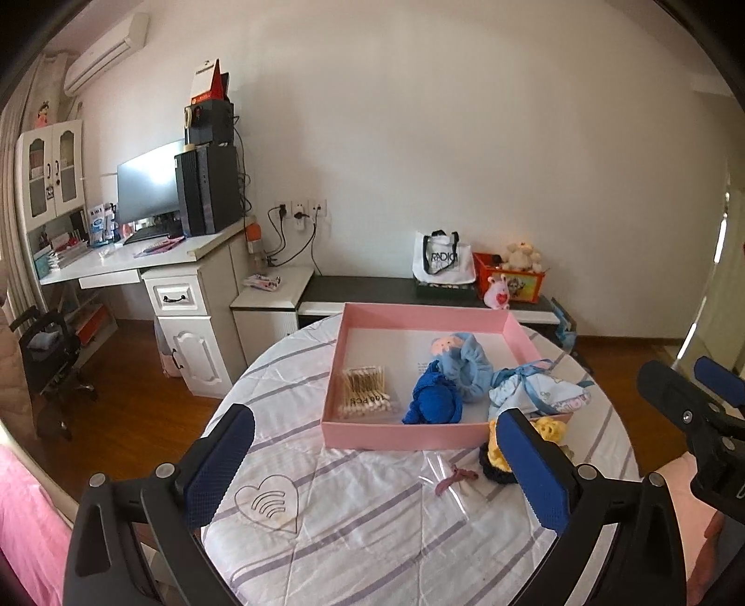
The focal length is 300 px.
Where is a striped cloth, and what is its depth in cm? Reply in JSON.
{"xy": [376, 537], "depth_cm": 23.0}
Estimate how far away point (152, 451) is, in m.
0.995
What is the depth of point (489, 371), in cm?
35.6
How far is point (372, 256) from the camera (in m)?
1.342
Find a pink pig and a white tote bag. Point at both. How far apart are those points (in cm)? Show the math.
Pink pig: pixel (497, 295), depth ≈ 119.1 cm
White tote bag: pixel (443, 259), depth ≈ 130.3 cm
Gap in the image plane ≈ 27.9 cm
Depth gap = 130.3 − 119.1 = 11.2 cm
Straight-line distance = √(gap in the image plane² + depth gap²) = √(27.9² + 11.2²) = 30.1 cm
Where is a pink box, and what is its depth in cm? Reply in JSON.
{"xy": [378, 316], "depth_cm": 49.6}
